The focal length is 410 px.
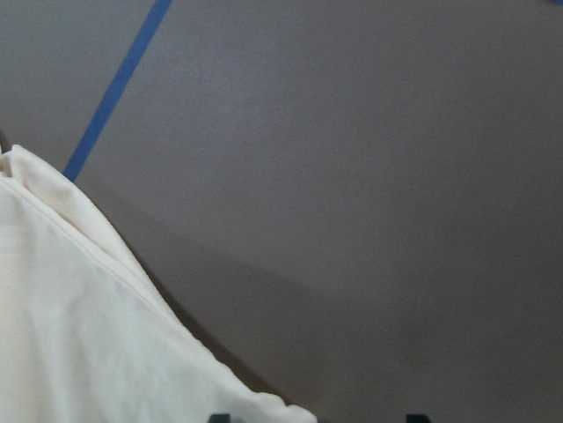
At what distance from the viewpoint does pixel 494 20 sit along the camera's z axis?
179mm

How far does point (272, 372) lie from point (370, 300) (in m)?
0.056

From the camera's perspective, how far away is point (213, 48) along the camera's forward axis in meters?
0.216

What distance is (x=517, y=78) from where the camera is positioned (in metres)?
0.173

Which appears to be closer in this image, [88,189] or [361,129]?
[361,129]

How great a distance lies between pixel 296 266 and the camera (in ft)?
0.619

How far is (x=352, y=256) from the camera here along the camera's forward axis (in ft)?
0.599

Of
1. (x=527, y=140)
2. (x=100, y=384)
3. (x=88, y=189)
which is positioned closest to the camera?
(x=527, y=140)

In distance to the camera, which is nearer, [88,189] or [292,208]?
[292,208]

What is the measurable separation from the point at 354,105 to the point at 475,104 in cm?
5.2

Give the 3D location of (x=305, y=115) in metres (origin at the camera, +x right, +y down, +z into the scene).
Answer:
(0.011, -0.046, 0.197)

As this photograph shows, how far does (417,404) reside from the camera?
0.549ft

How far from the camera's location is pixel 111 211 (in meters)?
0.222

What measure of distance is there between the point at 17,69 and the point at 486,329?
29.7 centimetres

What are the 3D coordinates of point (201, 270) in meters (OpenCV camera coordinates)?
(-0.040, 0.030, 0.202)

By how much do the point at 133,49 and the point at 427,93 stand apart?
16.2 cm

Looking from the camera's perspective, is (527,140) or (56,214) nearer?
(527,140)

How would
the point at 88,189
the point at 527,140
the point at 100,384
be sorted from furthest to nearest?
the point at 88,189 → the point at 100,384 → the point at 527,140

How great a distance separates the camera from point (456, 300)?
6.64 inches

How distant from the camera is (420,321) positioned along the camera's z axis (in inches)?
6.75

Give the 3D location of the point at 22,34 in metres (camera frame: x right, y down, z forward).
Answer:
(-0.164, -0.111, 0.256)

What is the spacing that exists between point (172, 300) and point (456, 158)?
14.9cm

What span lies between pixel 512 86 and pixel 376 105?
0.057 metres
